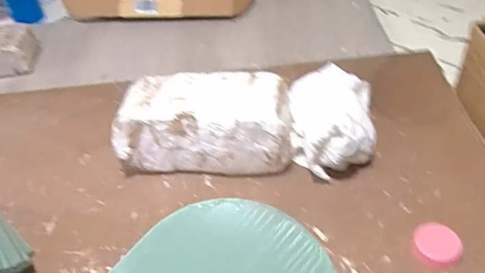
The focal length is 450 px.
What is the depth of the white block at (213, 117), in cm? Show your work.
Edge pixels: (112, 123), (291, 123)
Real size ≈ 26.0 cm
Apparent size = 291 - 112 = 179 px
Depth = focal length * real size / apparent size = 450 * 26.0 / 179 = 65.4 cm
